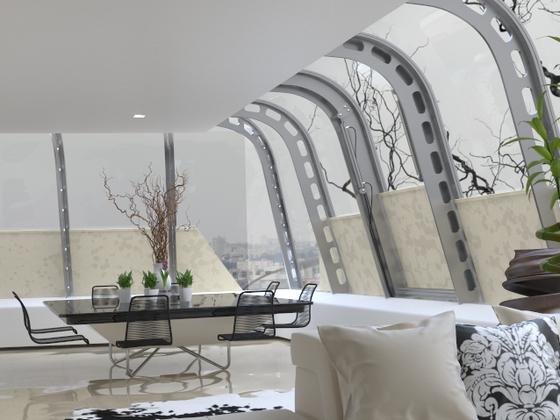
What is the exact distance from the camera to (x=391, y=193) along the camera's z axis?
27.9 feet

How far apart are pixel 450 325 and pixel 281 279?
900 centimetres

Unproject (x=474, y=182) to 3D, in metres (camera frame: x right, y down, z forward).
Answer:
(1.80, -0.25, 7.14)

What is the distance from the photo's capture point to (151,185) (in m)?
11.7

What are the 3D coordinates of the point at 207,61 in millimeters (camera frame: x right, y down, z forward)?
(-611, -1258, 6727)

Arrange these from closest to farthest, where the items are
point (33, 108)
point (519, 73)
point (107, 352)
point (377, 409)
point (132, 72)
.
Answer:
point (377, 409) < point (519, 73) < point (132, 72) < point (33, 108) < point (107, 352)

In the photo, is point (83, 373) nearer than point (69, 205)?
Yes

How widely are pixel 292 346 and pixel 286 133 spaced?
6.62 m

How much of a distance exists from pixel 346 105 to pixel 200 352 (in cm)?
360

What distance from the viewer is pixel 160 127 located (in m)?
9.94

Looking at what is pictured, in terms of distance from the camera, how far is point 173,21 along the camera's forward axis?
5.60 m

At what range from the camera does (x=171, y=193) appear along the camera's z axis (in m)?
11.7

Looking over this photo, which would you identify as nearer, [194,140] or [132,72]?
[132,72]

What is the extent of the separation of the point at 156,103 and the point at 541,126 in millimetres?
6908

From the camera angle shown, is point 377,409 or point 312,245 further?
point 312,245

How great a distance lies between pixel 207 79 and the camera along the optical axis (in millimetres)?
7366

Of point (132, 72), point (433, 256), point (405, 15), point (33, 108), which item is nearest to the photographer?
point (405, 15)

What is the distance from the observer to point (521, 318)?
11.6 ft

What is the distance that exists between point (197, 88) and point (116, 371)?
3312 millimetres

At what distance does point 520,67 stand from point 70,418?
14.7ft

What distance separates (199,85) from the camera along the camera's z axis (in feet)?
25.0

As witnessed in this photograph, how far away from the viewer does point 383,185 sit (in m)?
8.76

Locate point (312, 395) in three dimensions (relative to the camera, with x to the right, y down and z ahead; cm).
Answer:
(15, 87, 361)
